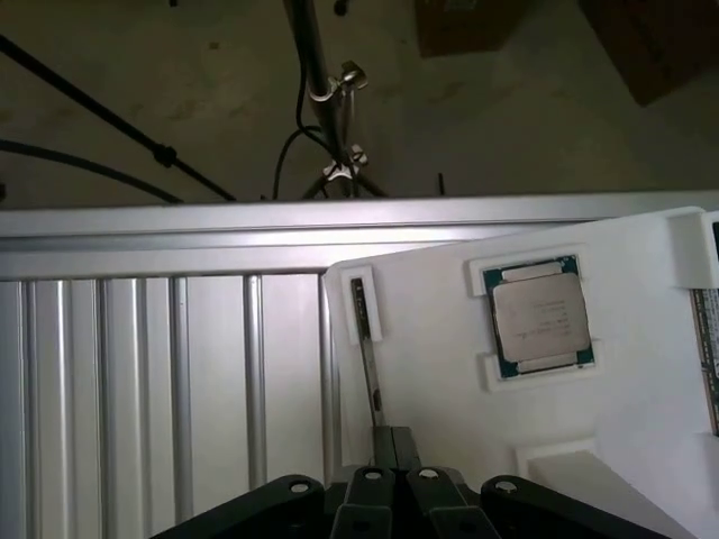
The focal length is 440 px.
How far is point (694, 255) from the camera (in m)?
0.206
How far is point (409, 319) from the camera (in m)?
0.223
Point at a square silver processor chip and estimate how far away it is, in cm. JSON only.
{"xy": [540, 311], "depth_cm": 20.8}
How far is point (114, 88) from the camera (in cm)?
108.9
